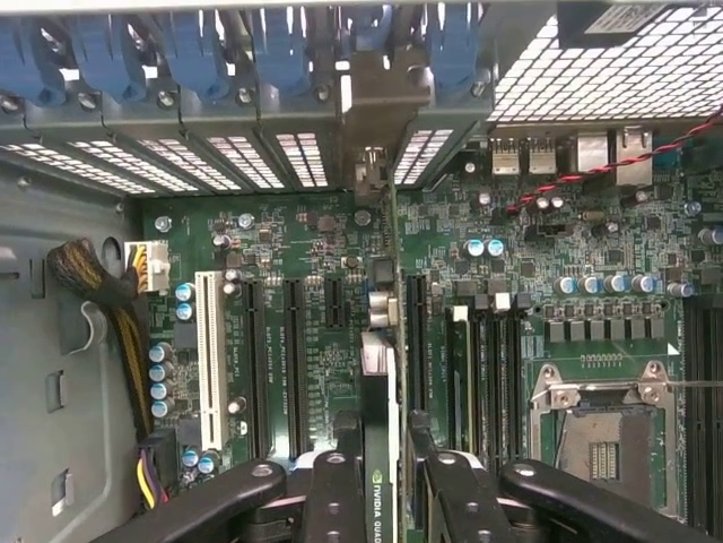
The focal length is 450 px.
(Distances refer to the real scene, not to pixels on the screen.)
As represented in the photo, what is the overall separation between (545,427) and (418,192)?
13.5 centimetres

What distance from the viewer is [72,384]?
0.174 metres

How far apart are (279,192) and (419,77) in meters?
0.122

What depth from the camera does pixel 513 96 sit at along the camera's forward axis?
0.527 ft

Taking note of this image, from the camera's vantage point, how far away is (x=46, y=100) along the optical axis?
11.1cm

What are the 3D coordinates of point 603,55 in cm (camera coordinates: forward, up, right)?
(13.1, 6.6, 7.3)

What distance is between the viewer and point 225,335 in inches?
8.70

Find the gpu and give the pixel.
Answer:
[379,373]

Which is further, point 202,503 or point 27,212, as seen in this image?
point 27,212

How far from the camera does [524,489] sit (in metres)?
0.094

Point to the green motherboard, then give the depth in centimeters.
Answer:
(282, 226), 22.3 centimeters

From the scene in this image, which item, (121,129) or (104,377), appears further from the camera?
(104,377)

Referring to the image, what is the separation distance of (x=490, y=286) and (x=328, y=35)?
0.148 meters

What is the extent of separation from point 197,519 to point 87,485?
0.134 m

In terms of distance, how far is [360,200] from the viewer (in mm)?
215

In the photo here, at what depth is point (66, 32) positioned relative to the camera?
0.104 m

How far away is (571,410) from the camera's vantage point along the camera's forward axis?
0.736 ft

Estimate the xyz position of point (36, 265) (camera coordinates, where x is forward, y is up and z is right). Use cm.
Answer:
(15.6, 0.4, -11.5)

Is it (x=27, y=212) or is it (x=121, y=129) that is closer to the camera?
(x=121, y=129)
